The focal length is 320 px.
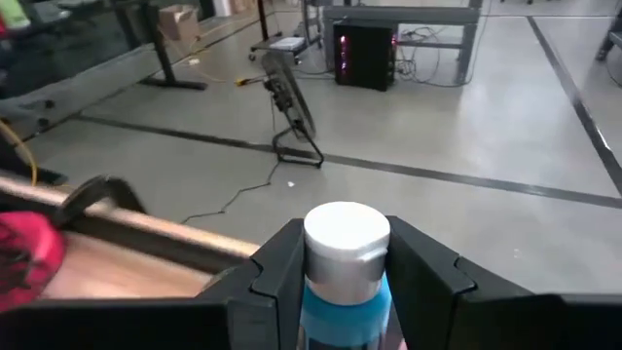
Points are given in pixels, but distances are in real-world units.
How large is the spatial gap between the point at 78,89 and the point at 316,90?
2.28 metres

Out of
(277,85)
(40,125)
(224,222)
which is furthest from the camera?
(40,125)

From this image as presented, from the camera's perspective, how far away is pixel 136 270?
0.31 metres

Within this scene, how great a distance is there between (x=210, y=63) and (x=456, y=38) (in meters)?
2.37

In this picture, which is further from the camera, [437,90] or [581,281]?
[437,90]

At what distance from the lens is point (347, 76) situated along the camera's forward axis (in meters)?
2.58

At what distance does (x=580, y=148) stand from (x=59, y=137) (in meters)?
3.42

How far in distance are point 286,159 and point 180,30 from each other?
9.598 feet

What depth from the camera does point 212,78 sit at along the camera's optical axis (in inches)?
117.56

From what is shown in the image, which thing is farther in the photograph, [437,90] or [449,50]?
[449,50]

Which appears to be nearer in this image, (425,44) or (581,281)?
(581,281)

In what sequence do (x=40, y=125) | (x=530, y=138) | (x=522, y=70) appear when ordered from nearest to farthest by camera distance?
1. (x=530, y=138)
2. (x=40, y=125)
3. (x=522, y=70)

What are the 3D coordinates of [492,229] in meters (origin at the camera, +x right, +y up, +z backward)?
(0.792, -0.238, -1.352)

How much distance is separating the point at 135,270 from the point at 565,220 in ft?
5.49

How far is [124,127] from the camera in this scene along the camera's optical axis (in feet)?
7.69

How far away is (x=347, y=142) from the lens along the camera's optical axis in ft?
6.45

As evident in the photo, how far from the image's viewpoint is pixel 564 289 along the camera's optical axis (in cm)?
111.7

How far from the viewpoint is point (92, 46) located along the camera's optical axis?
3.37 meters

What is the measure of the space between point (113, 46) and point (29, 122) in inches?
60.59

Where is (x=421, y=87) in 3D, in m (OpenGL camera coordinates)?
(0.899, 0.709, -2.523)

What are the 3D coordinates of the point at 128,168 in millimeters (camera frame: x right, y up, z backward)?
(-1102, 42, -1924)

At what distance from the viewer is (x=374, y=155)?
1.84m

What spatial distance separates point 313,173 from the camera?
1751mm
